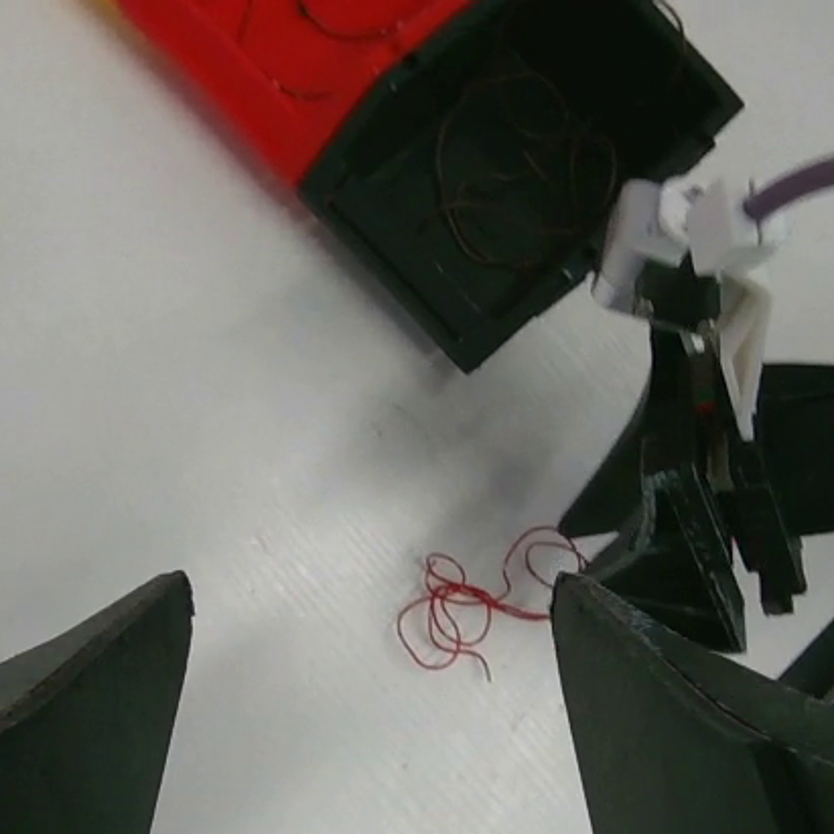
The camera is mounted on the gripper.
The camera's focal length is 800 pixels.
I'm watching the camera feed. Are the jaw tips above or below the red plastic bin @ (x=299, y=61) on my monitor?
below
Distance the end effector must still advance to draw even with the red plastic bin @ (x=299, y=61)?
roughly 0.349m
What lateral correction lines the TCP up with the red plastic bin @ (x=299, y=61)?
0.039m left
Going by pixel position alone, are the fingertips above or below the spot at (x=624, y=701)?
above
